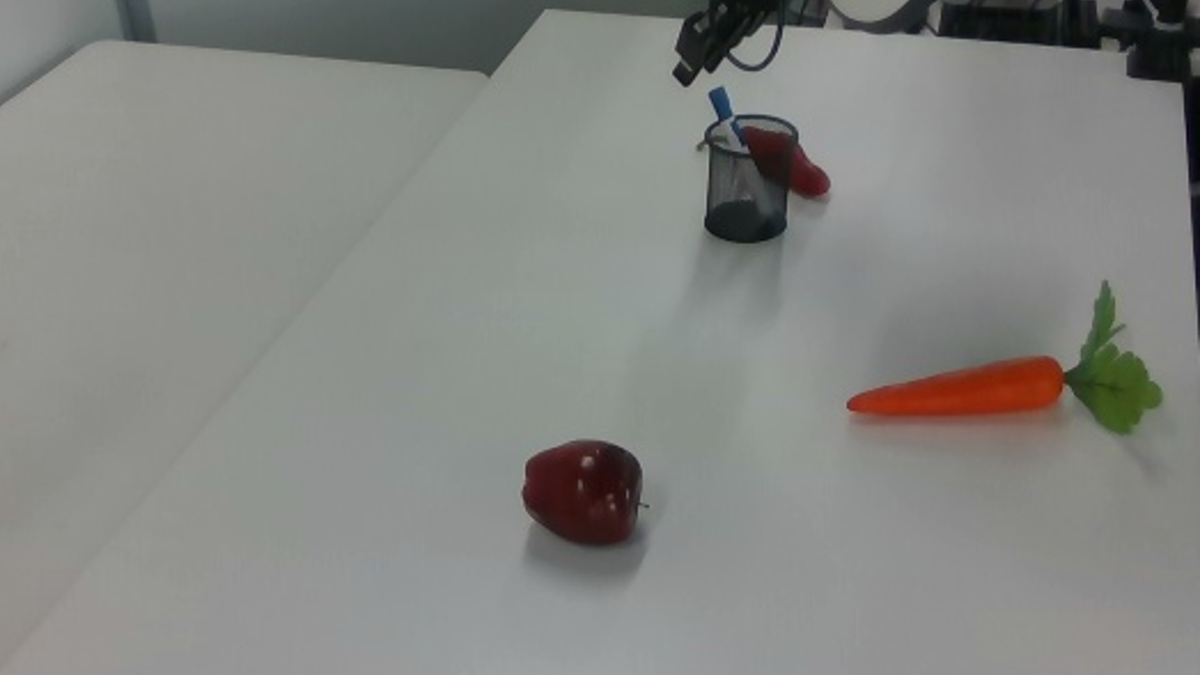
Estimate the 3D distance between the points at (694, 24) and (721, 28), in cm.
3.9
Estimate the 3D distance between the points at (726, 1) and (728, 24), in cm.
2.9
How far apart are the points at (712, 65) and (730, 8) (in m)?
0.123
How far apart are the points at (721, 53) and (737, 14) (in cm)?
8.8
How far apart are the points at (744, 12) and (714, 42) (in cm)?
4.1
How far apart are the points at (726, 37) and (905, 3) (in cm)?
25.8
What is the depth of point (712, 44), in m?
1.311
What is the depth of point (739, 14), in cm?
128.3
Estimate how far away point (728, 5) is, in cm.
126.1
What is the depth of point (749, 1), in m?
1.247
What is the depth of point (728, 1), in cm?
125.8
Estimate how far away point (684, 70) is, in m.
1.346
